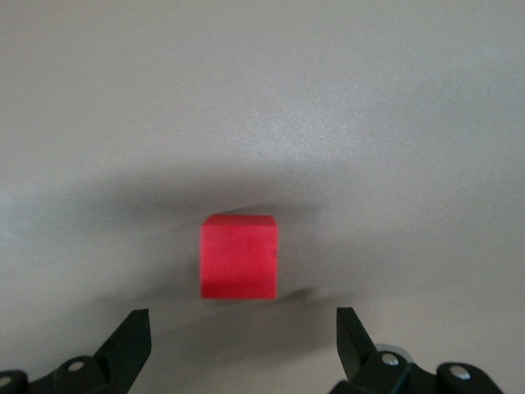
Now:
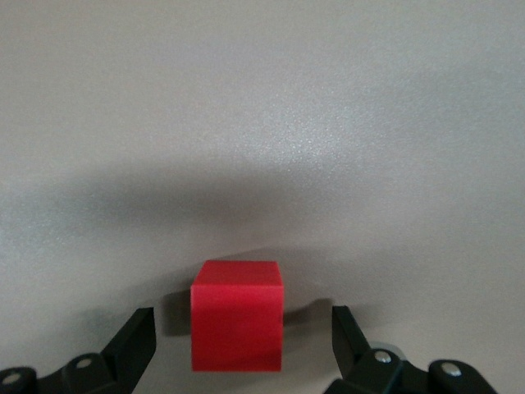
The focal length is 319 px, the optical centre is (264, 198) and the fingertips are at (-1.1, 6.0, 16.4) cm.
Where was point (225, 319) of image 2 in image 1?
[229, 252]
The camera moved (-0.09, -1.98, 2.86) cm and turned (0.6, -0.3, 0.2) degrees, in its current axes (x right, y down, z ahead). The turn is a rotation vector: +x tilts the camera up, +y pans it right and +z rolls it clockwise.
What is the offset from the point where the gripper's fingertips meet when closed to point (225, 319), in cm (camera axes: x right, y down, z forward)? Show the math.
Match in image 1: (229, 252)
Lens distortion: small
Without the rotation = (229, 252) rotated by (-0.6, 0.3, -0.2) degrees = (231, 256)
Parallax in y = 256 - 319 = -63 px
Pixels from centre = 256 - 198 = 58 px
Depth = (focal length * move down - pixels from centre * move ahead) / parallax = (319 * (-1.98) - 58 * 2.86) / (-63) = (-631.62 - 165.88) / (-63) = -797.5 / (-63) = 12.7 cm
Right of the camera = (x - centre x) * depth / focal length = (225 - 264) * 12.7 / 319 = -1.6 cm
Down from the camera = (y - centre y) * depth / focal length = (319 - 198) * 12.7 / 319 = 4.8 cm
Offset = (right, down, depth) - fingertips = (-1.6, 4.8, 12.7) - (-1.1, 6.0, 16.4) = (-0.5, -1.2, -3.7) cm
If I closed now, would that point be between the fingertips? maybe
